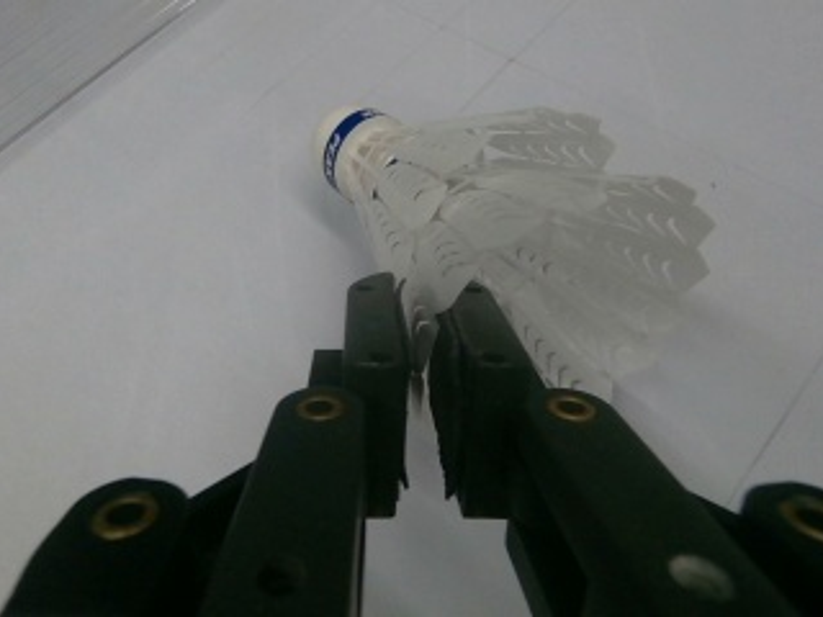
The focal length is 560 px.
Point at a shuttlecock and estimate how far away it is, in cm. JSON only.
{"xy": [507, 224], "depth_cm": 11.3}
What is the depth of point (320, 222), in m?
0.17
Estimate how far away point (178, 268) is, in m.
0.17
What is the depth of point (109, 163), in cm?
19.3
